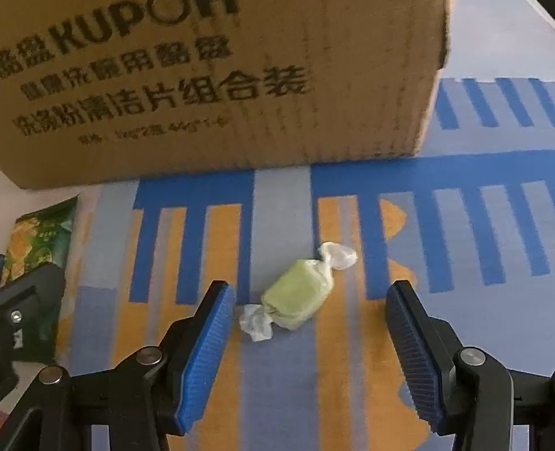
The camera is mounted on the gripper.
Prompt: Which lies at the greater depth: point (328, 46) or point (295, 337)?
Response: point (295, 337)

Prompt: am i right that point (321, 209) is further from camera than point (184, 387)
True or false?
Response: true

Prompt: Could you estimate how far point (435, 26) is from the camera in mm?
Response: 82 millimetres

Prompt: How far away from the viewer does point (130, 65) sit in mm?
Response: 100 millimetres

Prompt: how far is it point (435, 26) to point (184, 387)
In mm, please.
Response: 115 millimetres

